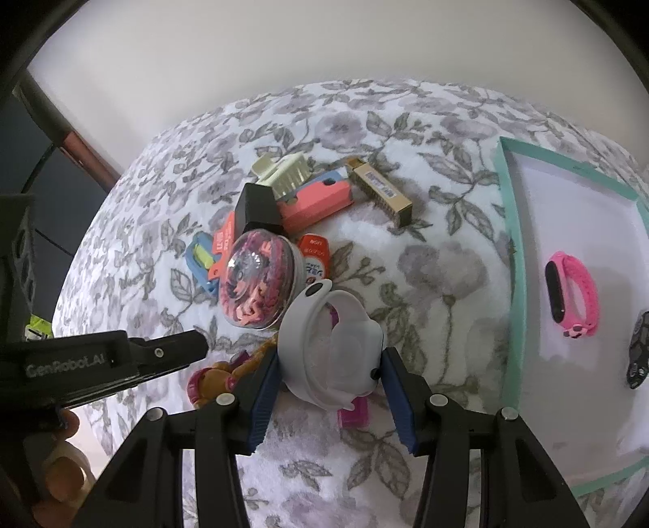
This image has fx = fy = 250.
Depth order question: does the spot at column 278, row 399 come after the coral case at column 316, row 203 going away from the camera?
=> No
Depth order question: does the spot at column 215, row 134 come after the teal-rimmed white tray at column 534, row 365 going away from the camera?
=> Yes
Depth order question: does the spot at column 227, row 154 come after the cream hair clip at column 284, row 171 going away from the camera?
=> Yes
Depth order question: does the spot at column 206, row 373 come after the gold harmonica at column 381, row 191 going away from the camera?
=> No
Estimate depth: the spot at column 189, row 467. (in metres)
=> The camera is 0.15 metres from the spot at column 189, row 467.
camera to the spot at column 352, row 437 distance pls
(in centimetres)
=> Maybe 14 centimetres.
